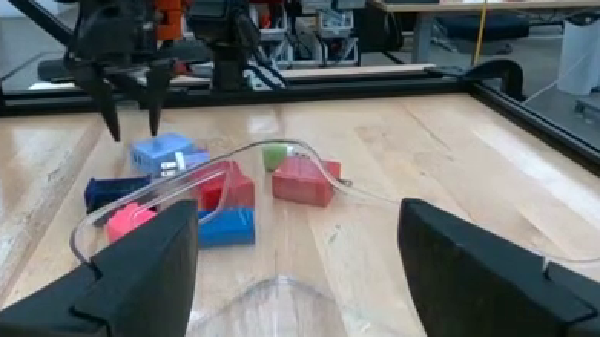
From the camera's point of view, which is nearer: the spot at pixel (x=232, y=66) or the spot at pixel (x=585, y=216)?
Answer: The spot at pixel (x=585, y=216).
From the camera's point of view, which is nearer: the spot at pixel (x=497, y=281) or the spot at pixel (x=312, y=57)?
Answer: The spot at pixel (x=497, y=281).
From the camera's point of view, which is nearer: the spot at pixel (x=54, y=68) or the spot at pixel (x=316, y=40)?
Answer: The spot at pixel (x=54, y=68).
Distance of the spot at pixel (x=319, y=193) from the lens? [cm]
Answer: 46.4 cm.
